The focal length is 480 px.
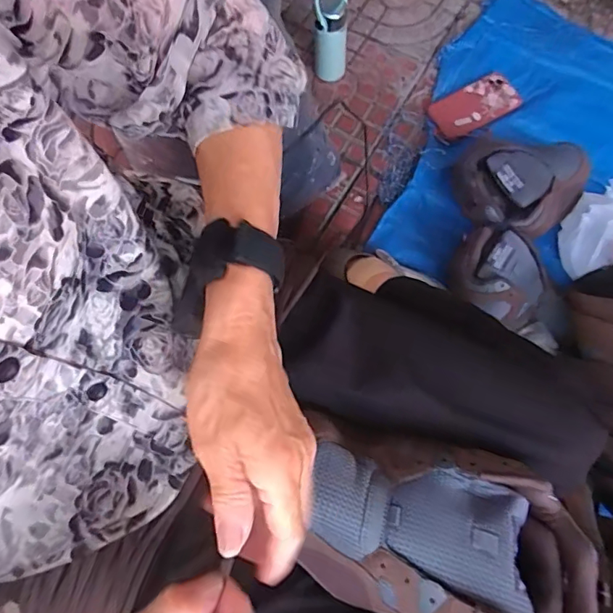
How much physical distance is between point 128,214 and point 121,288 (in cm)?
5.1

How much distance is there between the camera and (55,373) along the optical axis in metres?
0.271

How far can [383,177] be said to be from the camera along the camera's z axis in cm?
81.5

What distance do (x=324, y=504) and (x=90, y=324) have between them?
7.27 inches

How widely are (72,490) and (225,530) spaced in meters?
0.122

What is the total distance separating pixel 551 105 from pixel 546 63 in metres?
0.104

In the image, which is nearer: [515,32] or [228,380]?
[228,380]

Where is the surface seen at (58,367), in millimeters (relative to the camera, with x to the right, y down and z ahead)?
(-139, 33, 271)

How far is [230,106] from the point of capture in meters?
0.270

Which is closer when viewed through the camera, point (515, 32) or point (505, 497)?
point (505, 497)

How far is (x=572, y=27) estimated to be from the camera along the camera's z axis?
929 mm

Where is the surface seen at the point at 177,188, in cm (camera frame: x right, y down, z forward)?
(-10.5, -9.7, 38.3)

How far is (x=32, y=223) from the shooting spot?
21.4 centimetres

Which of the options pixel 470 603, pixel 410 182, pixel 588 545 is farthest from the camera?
pixel 410 182

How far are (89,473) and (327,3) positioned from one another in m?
0.767

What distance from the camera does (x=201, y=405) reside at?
240 mm

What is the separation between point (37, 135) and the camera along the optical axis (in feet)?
0.688

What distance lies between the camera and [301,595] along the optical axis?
13.09 inches

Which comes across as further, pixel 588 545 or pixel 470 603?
pixel 588 545

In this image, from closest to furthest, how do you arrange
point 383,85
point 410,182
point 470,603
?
point 470,603
point 410,182
point 383,85

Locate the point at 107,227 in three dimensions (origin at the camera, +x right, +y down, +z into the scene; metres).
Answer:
(-0.112, -0.045, 0.268)

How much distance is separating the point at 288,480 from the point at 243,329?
0.250 ft

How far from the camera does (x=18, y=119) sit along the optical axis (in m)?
0.200
